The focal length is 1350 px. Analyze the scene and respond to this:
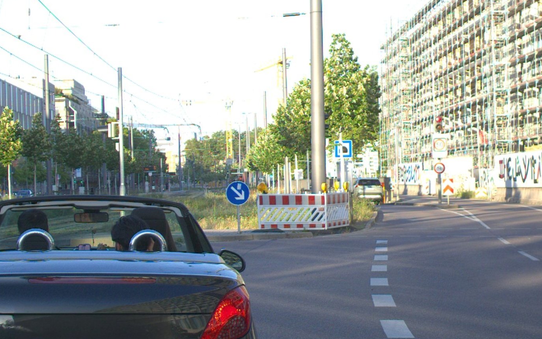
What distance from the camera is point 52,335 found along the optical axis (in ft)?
20.2

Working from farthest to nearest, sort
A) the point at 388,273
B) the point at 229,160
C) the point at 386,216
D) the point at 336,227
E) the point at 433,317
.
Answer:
1. the point at 386,216
2. the point at 336,227
3. the point at 229,160
4. the point at 388,273
5. the point at 433,317

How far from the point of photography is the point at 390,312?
15.5 meters

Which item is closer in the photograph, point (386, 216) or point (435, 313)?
point (435, 313)

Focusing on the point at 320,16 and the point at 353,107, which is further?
the point at 353,107

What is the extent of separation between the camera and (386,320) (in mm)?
14597

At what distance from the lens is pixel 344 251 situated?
28.4 meters

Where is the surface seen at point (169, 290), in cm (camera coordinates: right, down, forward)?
(-48, 56, 633)

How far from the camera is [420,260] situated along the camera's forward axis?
25.0 m

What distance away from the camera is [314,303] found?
16589 mm

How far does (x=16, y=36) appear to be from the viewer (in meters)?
37.7

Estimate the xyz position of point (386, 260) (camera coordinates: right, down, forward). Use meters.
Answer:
(2.16, 1.68, 25.25)

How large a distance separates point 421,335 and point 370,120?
27820mm

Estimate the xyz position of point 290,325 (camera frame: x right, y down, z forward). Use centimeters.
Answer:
(21, 162, 1412)

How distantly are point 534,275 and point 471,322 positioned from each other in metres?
7.10

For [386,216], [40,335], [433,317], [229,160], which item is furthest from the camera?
[386,216]

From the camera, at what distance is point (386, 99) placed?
4160 centimetres

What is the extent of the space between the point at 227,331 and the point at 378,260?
19.3m

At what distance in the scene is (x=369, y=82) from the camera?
41.1 m

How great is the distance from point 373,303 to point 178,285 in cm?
1055

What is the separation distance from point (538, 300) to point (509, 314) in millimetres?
1614

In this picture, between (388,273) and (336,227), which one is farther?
(336,227)

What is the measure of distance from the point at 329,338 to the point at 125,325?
271 inches
